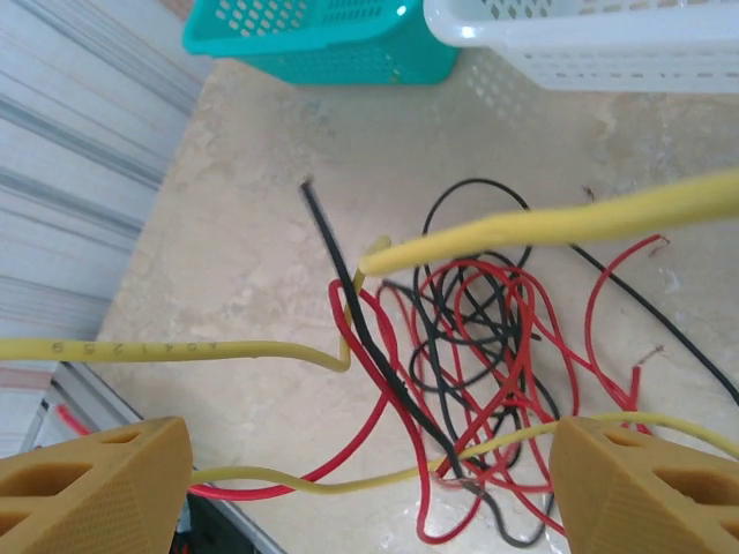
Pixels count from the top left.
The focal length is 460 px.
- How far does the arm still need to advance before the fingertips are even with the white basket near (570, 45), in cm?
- Estimated 15.9 cm.
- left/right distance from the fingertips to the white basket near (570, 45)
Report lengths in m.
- Close to 0.089 m right.
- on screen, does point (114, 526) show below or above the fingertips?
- In the picture, point (114, 526) is below the fingertips.
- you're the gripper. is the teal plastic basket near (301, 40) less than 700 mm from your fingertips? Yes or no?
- yes
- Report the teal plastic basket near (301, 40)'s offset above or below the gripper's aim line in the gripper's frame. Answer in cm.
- Go 7.6 cm up.
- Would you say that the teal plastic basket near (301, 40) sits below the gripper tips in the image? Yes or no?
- No.
